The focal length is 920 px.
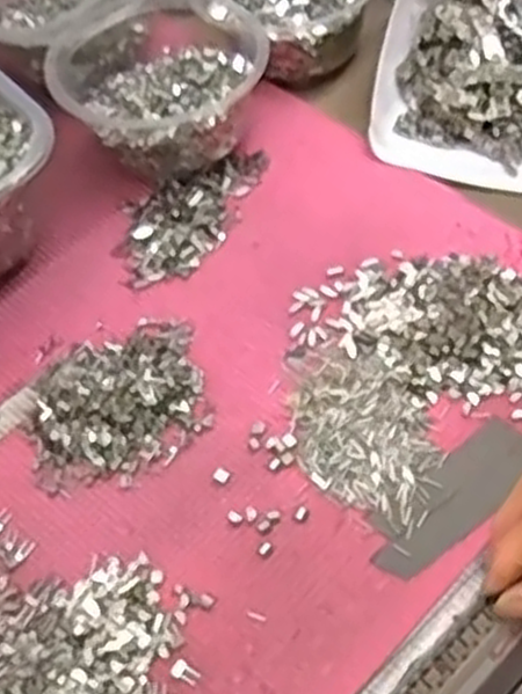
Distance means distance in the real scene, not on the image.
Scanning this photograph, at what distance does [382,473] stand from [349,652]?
8.0 centimetres

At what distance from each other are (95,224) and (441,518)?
0.258 metres

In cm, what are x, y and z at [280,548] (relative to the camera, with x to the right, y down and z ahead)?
(0.9, 8.8, 40.2)

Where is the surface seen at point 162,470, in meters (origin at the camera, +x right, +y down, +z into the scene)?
(-0.045, 0.058, 0.431)

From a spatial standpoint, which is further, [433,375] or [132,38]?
[132,38]

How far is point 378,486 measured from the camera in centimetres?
40.8

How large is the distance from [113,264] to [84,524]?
0.149 meters

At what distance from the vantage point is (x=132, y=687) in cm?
37.8

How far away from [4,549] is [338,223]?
23.5 centimetres

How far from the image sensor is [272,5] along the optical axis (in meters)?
0.547

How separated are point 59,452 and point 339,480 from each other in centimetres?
13.3

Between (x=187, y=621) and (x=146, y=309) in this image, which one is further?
(x=146, y=309)

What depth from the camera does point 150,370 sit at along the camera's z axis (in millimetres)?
453

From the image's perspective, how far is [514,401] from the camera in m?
0.420

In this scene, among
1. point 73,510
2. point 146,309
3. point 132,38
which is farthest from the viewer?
point 132,38

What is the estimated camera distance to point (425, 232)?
48.6 cm

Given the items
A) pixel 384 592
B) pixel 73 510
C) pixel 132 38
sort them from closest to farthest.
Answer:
1. pixel 384 592
2. pixel 73 510
3. pixel 132 38

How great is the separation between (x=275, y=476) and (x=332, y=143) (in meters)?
0.213

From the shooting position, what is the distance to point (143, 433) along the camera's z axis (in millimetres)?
440

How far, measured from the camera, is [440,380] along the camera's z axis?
42.9 cm

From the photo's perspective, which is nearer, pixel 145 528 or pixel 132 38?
pixel 145 528

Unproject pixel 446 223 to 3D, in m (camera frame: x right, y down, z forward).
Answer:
(0.100, -0.067, 0.488)

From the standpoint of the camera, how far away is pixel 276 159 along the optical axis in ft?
1.736
